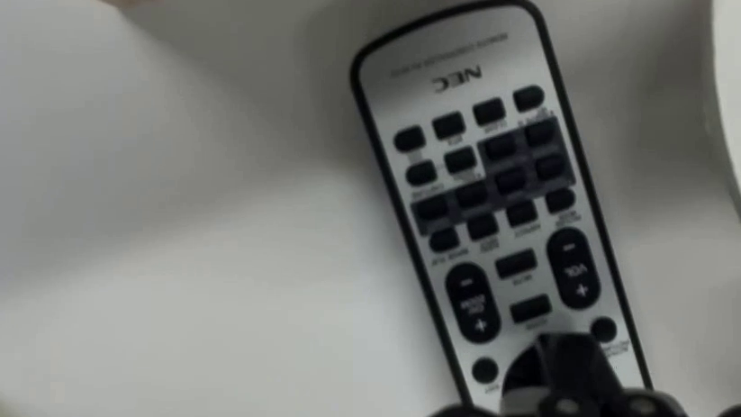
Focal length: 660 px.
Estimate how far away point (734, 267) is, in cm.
19.1
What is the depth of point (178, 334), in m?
0.182
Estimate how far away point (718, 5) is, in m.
0.135
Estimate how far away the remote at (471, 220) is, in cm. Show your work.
Physical size: about 4.9 cm
Edges: (406, 240), (591, 185)
Size in the image = sqrt((591 - 406)^2 + (240 - 185)^2) = 193 px
Depth = focal length * physical size / size in the image = 660 * 4.9 / 193 = 16.8 cm
